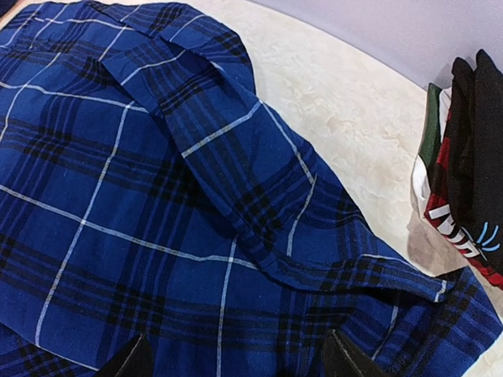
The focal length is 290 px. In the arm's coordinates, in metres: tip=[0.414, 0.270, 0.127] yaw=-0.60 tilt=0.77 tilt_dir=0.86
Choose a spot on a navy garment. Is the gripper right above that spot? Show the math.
Navy garment: pixel (142, 198)
Going straight down, the gripper lands at: (220, 324)
Gap right in the image: about -0.061 m
Gap up in the image: about 0.093 m
Image right, in the arm's axes = (cos(yaw), sin(yaw)) = (cos(-0.60), sin(-0.60)) = (0.825, -0.565)
Image up, in the arm's axes = (-sin(yaw), cos(yaw)) = (0.565, 0.825)
Move = gap right * image right + gap up * image up = -0.061 * (0.825, -0.565) + 0.093 * (0.565, 0.825) = (0.002, 0.111) m
New position = tip + move = (0.414, 0.270) + (0.002, 0.111) = (0.416, 0.381) m
Length of the move = sqrt(0.002^2 + 0.111^2) = 0.111 m
Lined up (within 0.02 m)? 0.111 >= 0.02, so no
